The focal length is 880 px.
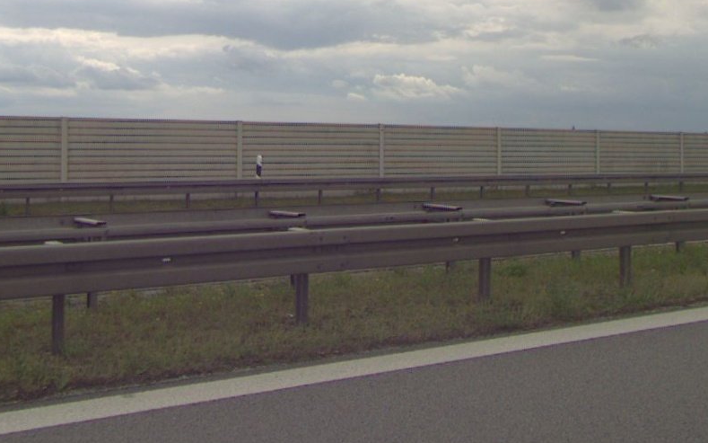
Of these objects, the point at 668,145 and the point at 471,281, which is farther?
the point at 668,145

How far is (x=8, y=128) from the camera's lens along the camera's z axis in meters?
19.5

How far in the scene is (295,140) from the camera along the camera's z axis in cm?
2471

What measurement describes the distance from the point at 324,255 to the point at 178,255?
3.95ft

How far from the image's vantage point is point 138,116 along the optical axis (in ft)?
70.6

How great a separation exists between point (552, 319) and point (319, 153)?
18.5 metres

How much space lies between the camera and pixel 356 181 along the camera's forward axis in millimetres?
26290

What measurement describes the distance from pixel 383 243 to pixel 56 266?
2670 millimetres

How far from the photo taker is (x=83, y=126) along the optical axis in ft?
67.6

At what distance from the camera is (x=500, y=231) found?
25.6 ft

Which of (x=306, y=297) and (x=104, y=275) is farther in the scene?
(x=306, y=297)

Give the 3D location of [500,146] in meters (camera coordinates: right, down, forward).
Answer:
(4.65, -2.39, 30.06)

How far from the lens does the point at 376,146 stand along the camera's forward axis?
26681mm

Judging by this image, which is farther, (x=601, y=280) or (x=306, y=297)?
(x=601, y=280)

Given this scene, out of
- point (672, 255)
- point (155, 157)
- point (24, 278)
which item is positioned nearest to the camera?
point (24, 278)

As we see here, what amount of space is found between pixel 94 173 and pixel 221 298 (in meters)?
14.7

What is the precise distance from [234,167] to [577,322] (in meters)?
17.1

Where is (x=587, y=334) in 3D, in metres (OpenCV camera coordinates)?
(1.62, 0.75, 6.82)

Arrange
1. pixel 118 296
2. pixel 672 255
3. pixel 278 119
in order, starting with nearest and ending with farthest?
pixel 118 296 → pixel 672 255 → pixel 278 119

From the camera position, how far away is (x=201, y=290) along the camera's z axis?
764 cm

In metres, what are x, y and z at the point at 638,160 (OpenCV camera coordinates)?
(10.31, -2.29, 34.97)

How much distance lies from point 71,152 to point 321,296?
1461 centimetres

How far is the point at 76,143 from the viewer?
67.5ft
